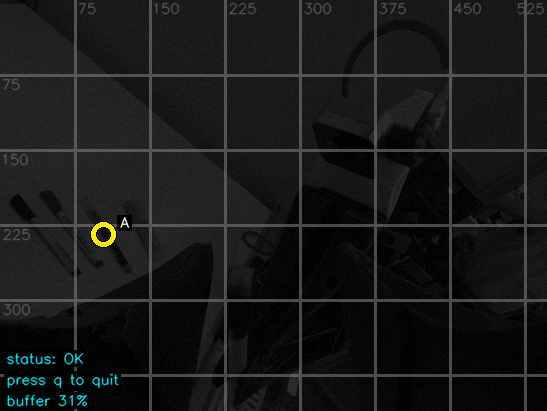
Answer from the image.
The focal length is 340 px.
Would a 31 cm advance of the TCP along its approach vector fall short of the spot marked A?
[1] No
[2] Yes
1
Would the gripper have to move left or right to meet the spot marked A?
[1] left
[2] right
1
